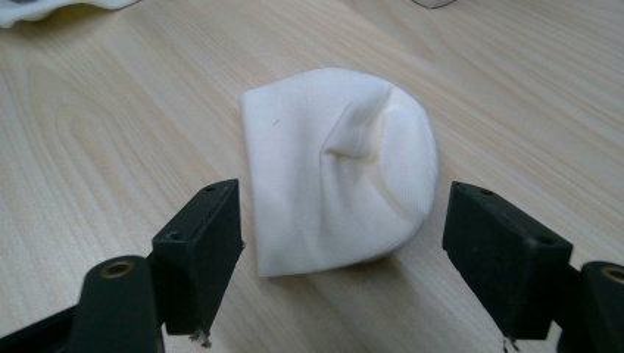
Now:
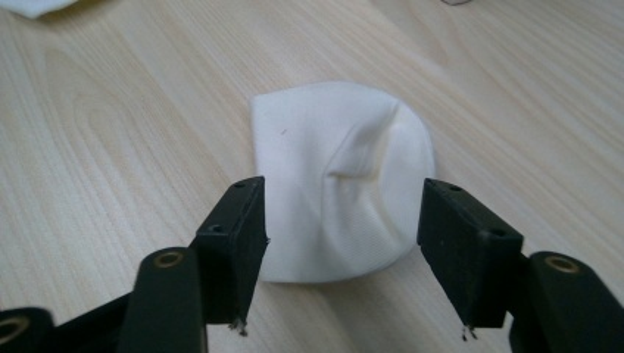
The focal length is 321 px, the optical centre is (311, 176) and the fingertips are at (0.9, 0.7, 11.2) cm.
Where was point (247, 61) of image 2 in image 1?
[236, 66]
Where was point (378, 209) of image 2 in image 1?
[381, 190]
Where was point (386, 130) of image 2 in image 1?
[381, 111]
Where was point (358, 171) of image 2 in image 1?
[356, 151]
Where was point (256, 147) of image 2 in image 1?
[248, 141]
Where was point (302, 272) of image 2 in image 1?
[305, 261]
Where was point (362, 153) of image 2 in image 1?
[359, 133]
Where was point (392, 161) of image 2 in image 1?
[390, 140]
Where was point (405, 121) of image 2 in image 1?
[400, 102]
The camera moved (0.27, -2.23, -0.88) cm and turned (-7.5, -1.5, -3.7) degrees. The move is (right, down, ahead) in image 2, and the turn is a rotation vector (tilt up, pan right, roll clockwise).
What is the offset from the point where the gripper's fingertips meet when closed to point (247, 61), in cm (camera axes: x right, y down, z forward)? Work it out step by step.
In image 1: (236, 66)
Lens distortion: small
Corrected for the turn = (236, 66) rotated by (7.5, 1.5, 3.7) degrees = (250, 13)
Parallax in y = 13 - 61 = -48 px
Pixels from centre = 13 - 176 = -163 px
Depth = (focal length * move down - pixels from centre * move ahead) / parallax = (321 * (-2.23) - (-163) * (-0.88)) / (-48) = (-715.83 - 143.44) / (-48) = -859.27 / (-48) = 17.9 cm
Right of the camera = (x - centre x) * depth / focal length = (247 - 311) * 17.9 / 321 = -3.6 cm
Down from the camera = (y - centre y) * depth / focal length = (61 - 176) * 17.9 / 321 = -6.4 cm
From the fingertips = (right, down, depth) - fingertips = (-3.6, -6.4, 17.9) - (0.9, 0.7, 11.2) = (-4.5, -7.1, 6.7) cm
Between the fingers? no
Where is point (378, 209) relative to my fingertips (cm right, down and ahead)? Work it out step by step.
In image 1: (381, 190)
Lens distortion: small
Corrected for the turn = (381, 190) rotated by (7.5, 1.5, 3.7) degrees = (390, 153)
Parallax in y = 153 - 209 = -56 px
Pixels from centre = 153 - 176 = -23 px
Depth = (focal length * move down - pixels from centre * move ahead) / parallax = (321 * (-2.23) - (-23) * (-0.88)) / (-56) = (-715.83 - 20.24) / (-56) = -736.07 / (-56) = 13.1 cm
Right of the camera = (x - centre x) * depth / focal length = (378 - 311) * 13.1 / 321 = 2.7 cm
Down from the camera = (y - centre y) * depth / focal length = (209 - 176) * 13.1 / 321 = 1.3 cm
From the fingertips = (right, down, depth) - fingertips = (2.7, 1.3, 13.1) - (0.9, 0.7, 11.2) = (1.8, 0.6, 1.9) cm
Between the fingers? no
